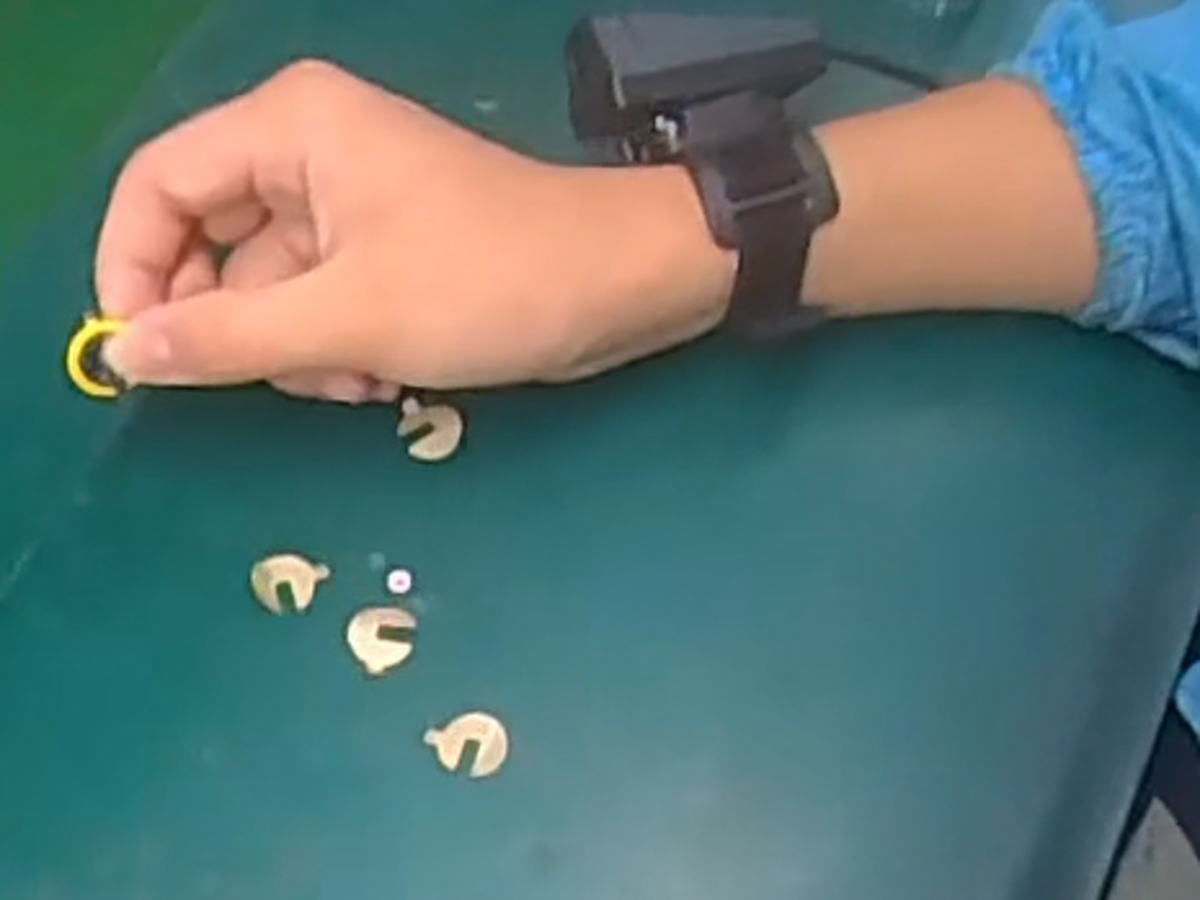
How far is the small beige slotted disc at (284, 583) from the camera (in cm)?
44.6
